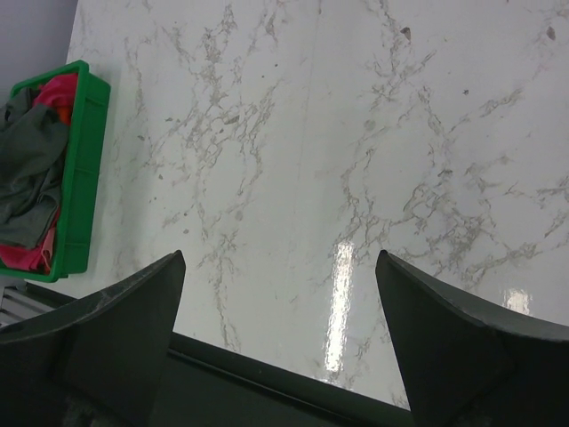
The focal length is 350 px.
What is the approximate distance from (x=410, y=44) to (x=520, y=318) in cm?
36.5

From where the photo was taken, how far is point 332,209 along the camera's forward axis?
1.274 ft

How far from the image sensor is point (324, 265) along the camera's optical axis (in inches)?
15.10

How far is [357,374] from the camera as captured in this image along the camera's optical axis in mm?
350

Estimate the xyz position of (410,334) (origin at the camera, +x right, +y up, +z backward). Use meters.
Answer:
(0.042, -0.039, -0.113)

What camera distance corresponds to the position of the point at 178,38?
55.8cm

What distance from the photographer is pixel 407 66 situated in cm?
36.9

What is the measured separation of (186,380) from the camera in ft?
1.477

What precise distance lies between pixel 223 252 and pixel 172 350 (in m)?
0.158

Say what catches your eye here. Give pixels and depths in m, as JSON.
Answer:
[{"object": "bin", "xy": [84, 178], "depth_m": 0.582}]

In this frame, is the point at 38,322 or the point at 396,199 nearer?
the point at 38,322

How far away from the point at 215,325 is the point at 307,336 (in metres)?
0.129

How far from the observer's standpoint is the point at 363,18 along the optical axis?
1.320 ft

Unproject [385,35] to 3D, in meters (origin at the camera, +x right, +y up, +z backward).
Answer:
(0.115, 0.200, -0.386)

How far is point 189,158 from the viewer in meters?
0.507

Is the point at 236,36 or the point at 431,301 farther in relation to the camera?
the point at 236,36

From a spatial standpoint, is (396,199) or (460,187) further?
(396,199)

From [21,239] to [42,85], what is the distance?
30.1 centimetres
